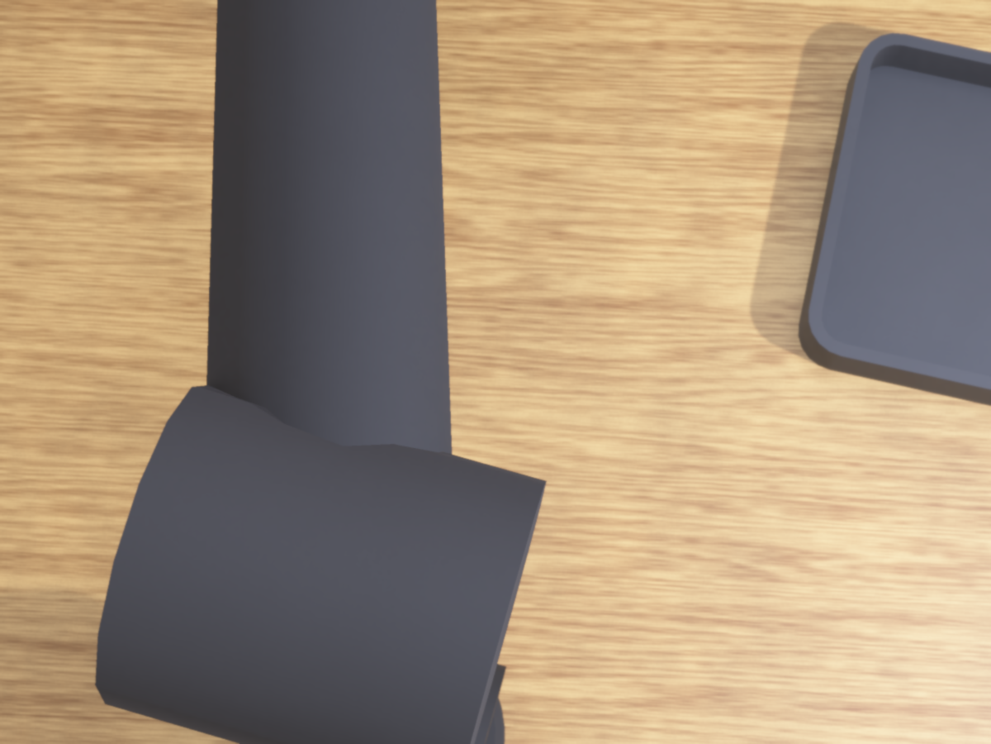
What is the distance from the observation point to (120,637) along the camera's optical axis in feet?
1.275

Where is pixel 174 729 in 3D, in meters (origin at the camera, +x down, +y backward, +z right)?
(0.154, -0.815, -0.138)

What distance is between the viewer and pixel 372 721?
1.270ft

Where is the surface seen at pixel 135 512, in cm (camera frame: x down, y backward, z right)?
(2.9, -38.7, -7.4)

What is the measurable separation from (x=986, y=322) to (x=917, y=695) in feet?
0.556

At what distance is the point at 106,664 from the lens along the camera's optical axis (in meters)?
0.394

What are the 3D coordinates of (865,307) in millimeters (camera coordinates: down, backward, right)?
(-29, -851, 167)

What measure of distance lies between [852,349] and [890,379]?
0.031m

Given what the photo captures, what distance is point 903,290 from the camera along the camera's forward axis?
0.853 meters

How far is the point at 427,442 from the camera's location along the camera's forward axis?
16.47 inches

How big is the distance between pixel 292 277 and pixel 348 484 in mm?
55

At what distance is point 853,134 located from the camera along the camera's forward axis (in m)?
0.841

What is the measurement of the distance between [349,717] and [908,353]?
513 mm

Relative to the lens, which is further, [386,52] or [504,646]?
[504,646]

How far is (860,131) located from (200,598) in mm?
558

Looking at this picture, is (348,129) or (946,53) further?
(946,53)

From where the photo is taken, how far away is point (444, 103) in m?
0.875

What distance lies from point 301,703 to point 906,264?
1.745ft

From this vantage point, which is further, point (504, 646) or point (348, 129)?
point (504, 646)

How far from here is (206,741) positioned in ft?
2.670

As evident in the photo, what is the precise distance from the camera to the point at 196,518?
0.387 meters
